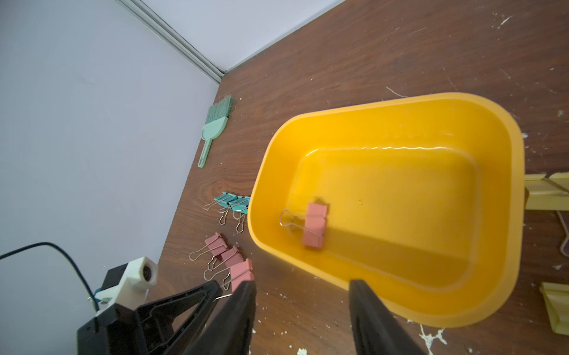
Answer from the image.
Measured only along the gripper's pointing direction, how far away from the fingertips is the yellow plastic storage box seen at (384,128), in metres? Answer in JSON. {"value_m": 0.159}
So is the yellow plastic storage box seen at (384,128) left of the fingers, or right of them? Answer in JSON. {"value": "right"}
